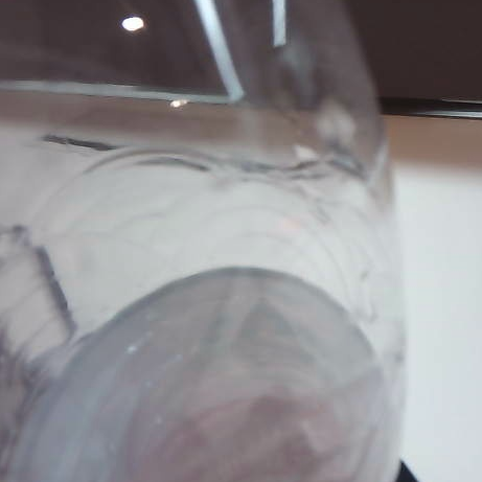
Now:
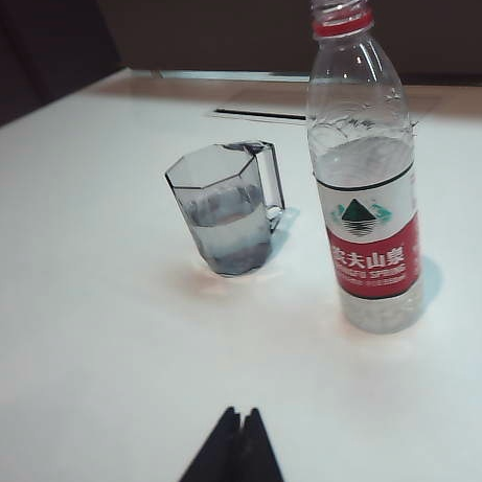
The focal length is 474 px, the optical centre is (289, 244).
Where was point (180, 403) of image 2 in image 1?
out of view
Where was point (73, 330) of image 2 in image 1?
out of view
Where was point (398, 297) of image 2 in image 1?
out of view
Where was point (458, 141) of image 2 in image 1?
[399, 201]
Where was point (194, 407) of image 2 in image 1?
out of view
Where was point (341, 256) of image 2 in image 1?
out of view
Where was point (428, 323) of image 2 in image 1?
out of view
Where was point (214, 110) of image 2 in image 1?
[38, 137]
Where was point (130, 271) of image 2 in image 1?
out of view
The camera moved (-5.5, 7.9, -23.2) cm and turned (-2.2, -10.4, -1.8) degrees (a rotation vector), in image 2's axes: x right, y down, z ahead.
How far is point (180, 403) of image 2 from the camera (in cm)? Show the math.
Match in image 1: out of view, so can't triangulate
Depth by eye ≈ 34.3 cm
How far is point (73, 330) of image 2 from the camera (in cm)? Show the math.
Match in image 1: out of view, so can't triangulate
Depth by eye ≈ 43.3 cm
